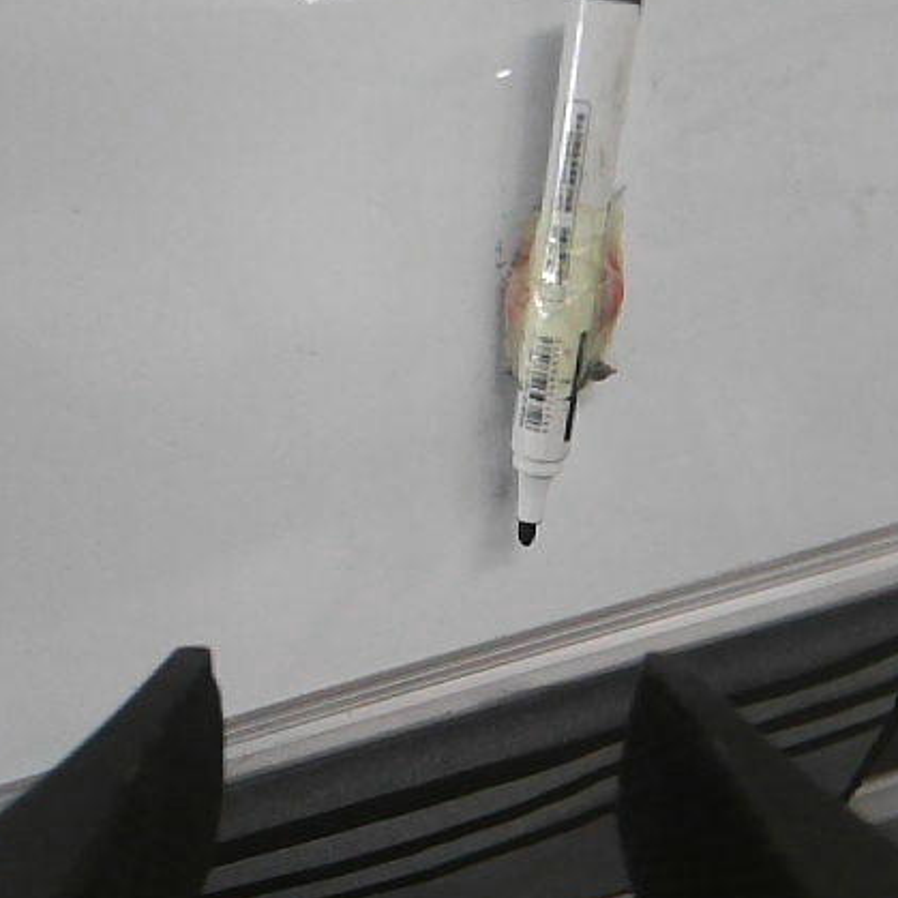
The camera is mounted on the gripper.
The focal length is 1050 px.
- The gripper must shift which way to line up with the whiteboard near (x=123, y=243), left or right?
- left
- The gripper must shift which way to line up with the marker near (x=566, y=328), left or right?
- right
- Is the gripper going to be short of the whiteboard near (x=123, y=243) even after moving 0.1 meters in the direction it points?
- yes
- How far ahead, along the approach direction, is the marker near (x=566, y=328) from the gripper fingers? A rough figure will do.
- 14 centimeters
